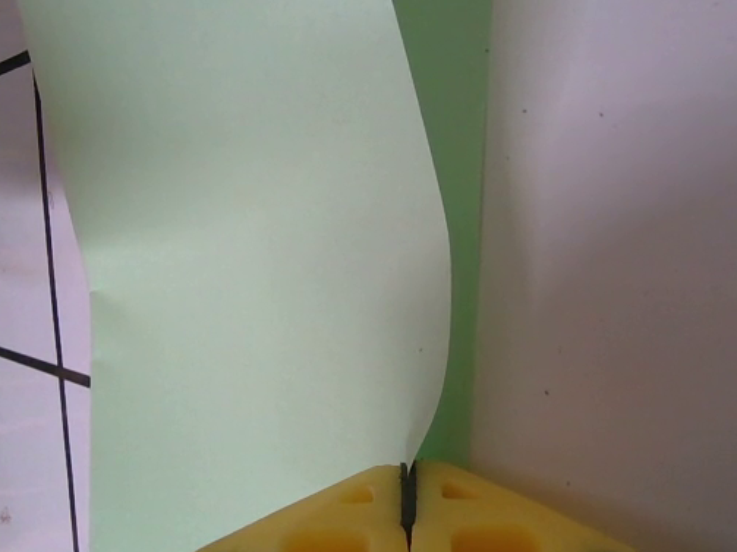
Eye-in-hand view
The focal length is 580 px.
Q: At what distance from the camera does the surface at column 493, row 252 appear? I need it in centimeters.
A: roughly 8.7 centimeters
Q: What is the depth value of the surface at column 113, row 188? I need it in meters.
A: roughly 0.143 meters
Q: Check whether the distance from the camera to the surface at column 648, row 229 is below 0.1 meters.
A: yes
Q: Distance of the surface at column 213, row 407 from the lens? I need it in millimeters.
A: roughly 128 millimeters
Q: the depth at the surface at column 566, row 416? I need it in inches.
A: roughly 3.2 inches
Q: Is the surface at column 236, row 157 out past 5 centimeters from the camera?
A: yes
